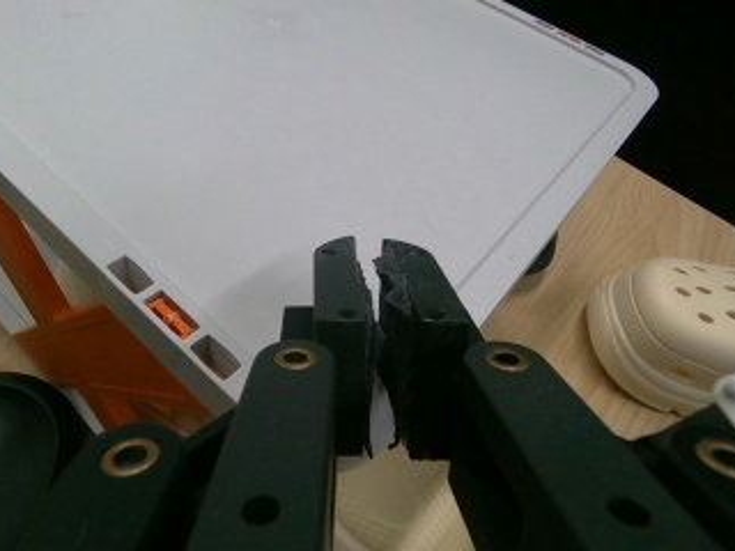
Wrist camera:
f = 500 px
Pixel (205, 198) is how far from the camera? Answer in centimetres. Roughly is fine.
13 centimetres
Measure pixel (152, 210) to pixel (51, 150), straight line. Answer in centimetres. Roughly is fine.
3 centimetres
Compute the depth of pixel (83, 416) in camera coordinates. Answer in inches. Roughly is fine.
9 inches
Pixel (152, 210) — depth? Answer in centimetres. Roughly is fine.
12 centimetres
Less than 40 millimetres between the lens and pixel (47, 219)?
no
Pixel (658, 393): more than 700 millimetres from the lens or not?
no
